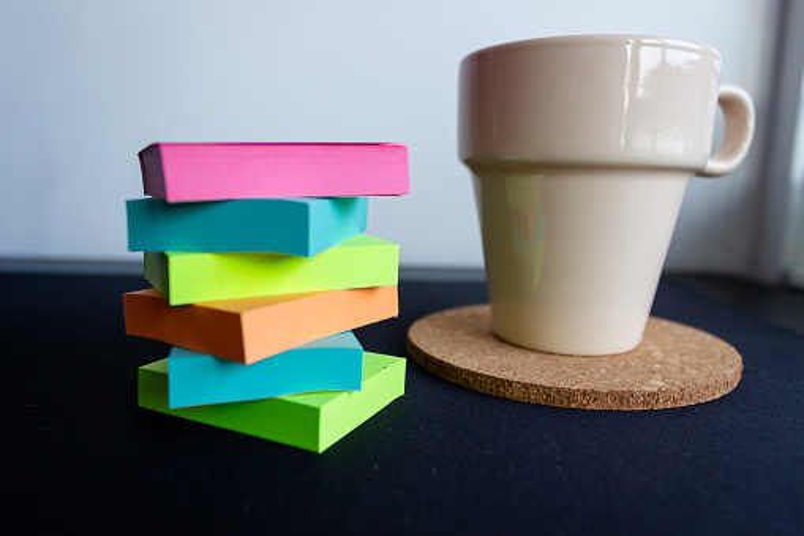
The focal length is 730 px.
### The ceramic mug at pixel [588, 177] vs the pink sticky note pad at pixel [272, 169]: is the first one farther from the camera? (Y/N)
Y.

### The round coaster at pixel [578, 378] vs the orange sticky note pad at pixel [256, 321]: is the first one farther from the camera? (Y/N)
Y.

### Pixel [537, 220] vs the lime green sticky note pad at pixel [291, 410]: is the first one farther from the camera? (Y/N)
Y.

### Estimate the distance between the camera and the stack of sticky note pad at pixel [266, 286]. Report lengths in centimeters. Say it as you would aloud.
Eighteen centimetres.

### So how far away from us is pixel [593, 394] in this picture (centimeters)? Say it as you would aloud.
Twenty centimetres.

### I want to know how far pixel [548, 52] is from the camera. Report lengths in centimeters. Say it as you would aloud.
Twenty centimetres.

